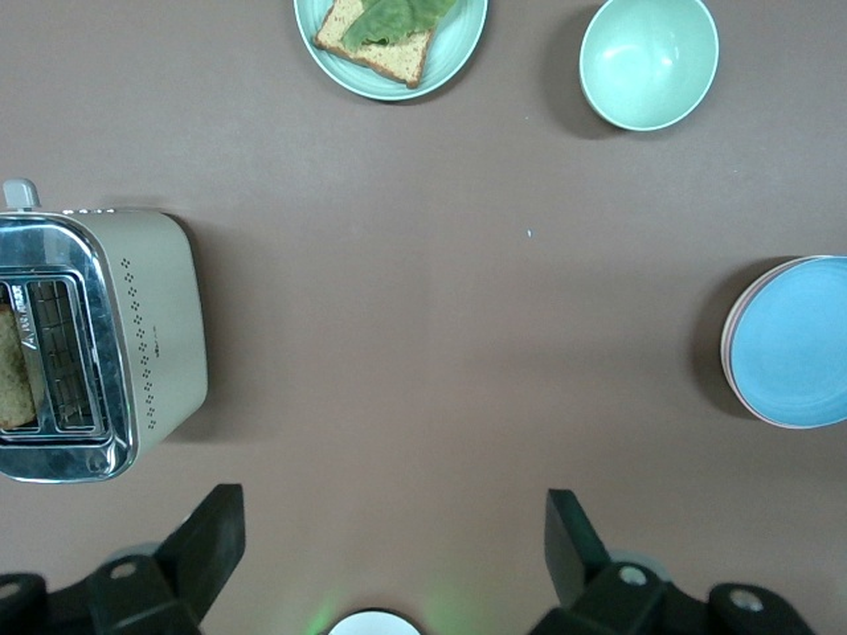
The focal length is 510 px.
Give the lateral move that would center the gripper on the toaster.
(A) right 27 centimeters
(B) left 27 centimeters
(B) left 27 centimeters
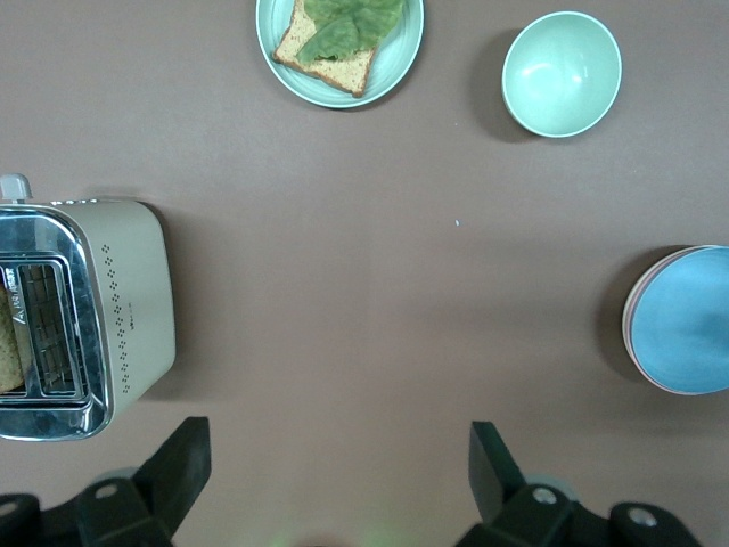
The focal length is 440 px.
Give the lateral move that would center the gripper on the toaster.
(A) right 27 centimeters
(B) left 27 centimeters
(B) left 27 centimeters
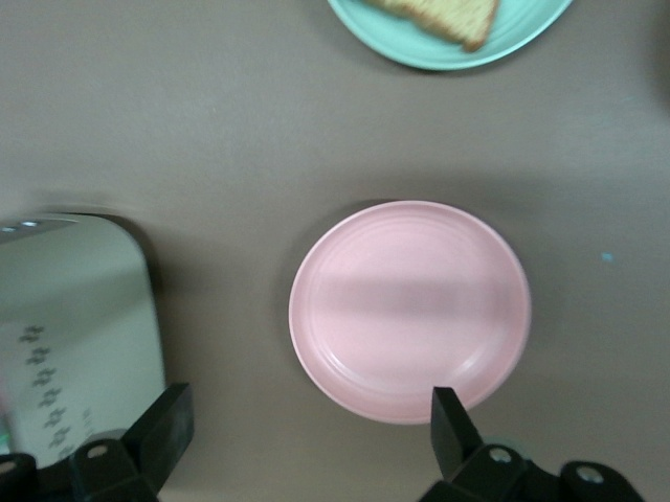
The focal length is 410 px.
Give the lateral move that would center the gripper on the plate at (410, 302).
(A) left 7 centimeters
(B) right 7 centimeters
(B) right 7 centimeters
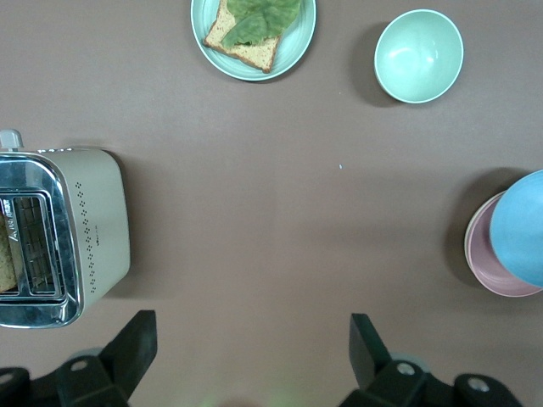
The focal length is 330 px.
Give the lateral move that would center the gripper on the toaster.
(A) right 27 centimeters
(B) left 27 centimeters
(B) left 27 centimeters
